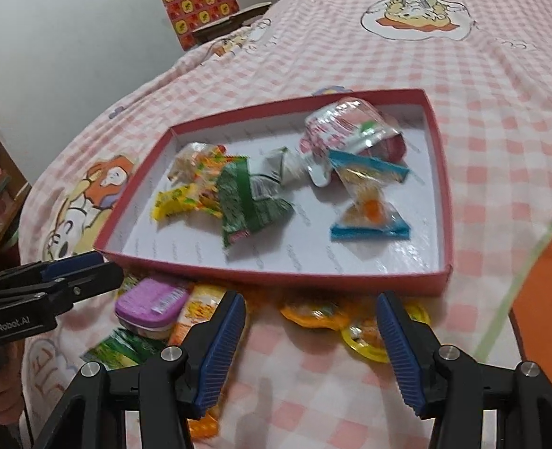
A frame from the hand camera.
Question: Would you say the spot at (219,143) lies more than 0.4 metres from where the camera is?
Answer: No

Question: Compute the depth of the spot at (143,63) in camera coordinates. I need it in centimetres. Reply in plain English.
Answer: The camera sees the spot at (143,63) at a depth of 162.1 centimetres.

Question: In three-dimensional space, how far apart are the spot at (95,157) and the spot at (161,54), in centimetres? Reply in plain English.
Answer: The estimated distance from the spot at (161,54) to the spot at (95,157) is 173.9 centimetres.

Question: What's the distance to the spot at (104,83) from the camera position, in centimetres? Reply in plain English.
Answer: The range from the camera to the spot at (104,83) is 142.7 centimetres.

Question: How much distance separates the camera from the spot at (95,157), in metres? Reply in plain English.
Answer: The distance between the lens and the spot at (95,157) is 0.452 metres.

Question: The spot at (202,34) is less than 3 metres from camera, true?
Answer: Yes

